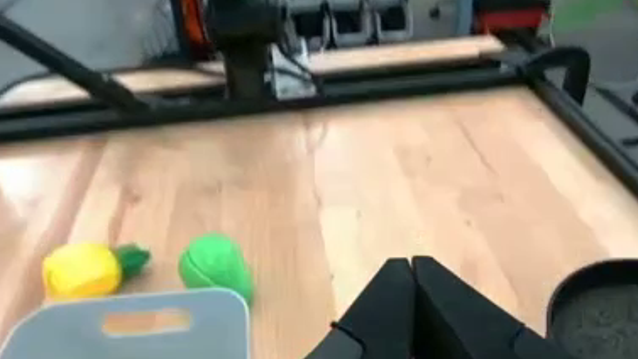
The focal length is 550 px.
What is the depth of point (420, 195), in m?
0.53
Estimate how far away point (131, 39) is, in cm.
271.3
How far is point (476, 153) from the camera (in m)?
0.58
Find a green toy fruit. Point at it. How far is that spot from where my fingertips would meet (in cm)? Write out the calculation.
Where the fingertips would meet: pixel (406, 279), depth ≈ 10.9 cm
Green toy fruit: pixel (210, 259), depth ≈ 41.1 cm
Ahead = object depth - fingertip depth = 41.1 - 10.9 = 30.2 cm
Right of the fingertips ≈ -11.7 cm
Down from the fingertips ≈ 3.7 cm
Distance = sqrt(ahead^2 + right^2 + down^2) = sqrt(30.2^2 + (-11.7)^2 + 3.7^2) = 32.6 cm
